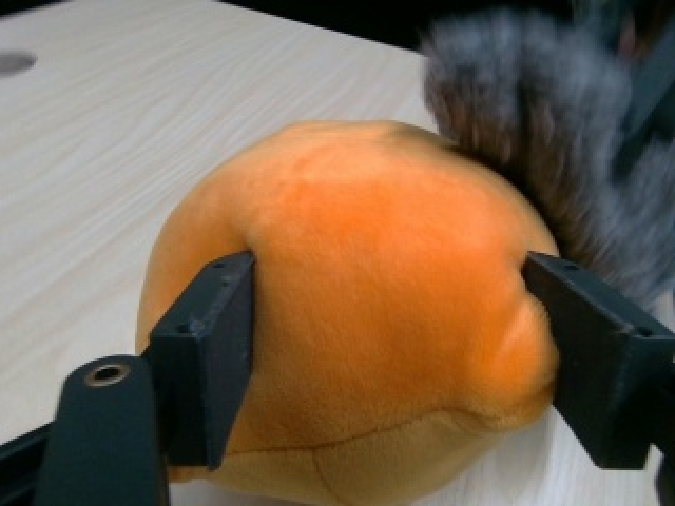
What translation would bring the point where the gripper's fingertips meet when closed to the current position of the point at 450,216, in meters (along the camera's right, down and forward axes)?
(0.009, -0.015, -0.027)

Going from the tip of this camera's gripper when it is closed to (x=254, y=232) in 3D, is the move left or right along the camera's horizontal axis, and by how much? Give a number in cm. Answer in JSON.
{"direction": "left", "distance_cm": 2.9}

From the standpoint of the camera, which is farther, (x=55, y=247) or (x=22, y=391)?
(x=55, y=247)

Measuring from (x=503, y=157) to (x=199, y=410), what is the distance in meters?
0.079

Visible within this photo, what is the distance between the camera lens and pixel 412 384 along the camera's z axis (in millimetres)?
82

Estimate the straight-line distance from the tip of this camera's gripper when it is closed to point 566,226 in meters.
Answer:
0.051

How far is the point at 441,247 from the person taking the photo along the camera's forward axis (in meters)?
0.083

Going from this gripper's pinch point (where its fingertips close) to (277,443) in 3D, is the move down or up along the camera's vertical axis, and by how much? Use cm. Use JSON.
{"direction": "down", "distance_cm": 3.0}

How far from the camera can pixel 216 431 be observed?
0.233 feet

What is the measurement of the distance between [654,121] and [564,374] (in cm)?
7.2

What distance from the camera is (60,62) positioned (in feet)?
1.281

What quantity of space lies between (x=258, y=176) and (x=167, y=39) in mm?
421

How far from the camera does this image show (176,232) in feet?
0.353

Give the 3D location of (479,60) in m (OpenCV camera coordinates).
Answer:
(0.033, -0.044, 0.104)

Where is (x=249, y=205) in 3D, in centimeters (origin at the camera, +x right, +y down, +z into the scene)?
(-1.8, -1.0, 9.4)

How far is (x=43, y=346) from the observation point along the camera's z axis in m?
0.197

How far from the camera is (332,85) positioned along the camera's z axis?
0.399 meters

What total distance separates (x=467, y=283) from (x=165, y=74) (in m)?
0.382

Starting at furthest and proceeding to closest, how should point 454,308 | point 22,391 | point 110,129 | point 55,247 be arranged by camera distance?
1. point 110,129
2. point 55,247
3. point 22,391
4. point 454,308

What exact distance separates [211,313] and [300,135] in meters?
0.056

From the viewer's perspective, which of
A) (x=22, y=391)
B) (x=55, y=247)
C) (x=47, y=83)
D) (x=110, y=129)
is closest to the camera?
(x=22, y=391)

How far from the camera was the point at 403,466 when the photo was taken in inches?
3.43

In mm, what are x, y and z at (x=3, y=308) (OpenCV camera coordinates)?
(-151, 25, 209)

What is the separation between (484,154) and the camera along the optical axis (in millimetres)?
101

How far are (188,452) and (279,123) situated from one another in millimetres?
306

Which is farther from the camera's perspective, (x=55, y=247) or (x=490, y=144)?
(x=55, y=247)
